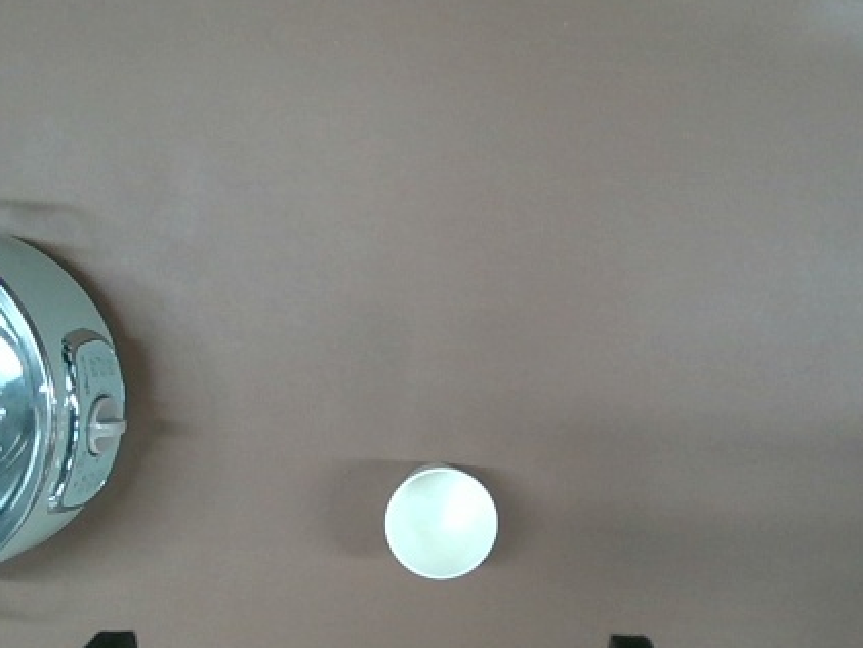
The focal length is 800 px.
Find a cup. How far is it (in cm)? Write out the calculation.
Location: (441, 517)
Edges: (390, 498), (491, 548)
Span in the image = √((491 − 390)² + (548 − 498)²) = 113 px
Actual span ≈ 7.7 cm
Distance = focal length × actual span / span in the image = 800 × 7.7 / 113 = 54.5 cm
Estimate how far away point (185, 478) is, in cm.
62.2
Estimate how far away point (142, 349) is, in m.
0.614
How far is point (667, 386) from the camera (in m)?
0.629
